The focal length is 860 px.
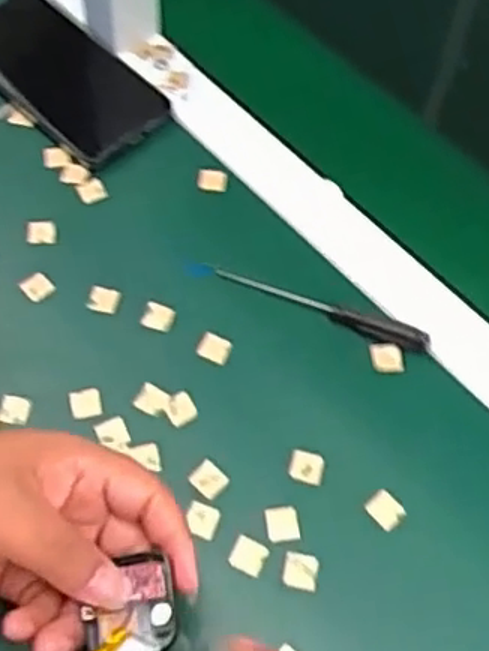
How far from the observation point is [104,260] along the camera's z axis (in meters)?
0.541

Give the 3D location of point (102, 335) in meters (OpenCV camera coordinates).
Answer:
(-0.085, 0.005, 0.518)

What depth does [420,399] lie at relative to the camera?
1.640ft

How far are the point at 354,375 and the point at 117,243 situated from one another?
17.0 centimetres

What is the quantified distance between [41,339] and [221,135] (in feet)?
0.625

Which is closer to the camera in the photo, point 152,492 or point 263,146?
point 152,492

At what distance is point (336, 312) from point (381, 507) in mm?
117

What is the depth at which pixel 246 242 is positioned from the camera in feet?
1.789

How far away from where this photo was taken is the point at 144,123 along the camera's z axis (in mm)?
580

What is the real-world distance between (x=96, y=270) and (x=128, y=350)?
59mm

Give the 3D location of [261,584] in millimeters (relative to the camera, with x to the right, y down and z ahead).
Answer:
(9, 130, 453)

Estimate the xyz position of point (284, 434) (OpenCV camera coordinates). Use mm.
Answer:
(22, 60, 492)

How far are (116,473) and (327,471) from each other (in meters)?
0.136

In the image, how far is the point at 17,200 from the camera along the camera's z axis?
0.556 m

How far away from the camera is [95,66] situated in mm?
599

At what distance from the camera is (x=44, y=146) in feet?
1.931

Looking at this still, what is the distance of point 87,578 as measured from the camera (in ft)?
1.212

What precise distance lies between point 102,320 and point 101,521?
151 millimetres

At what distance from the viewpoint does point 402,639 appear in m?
0.460
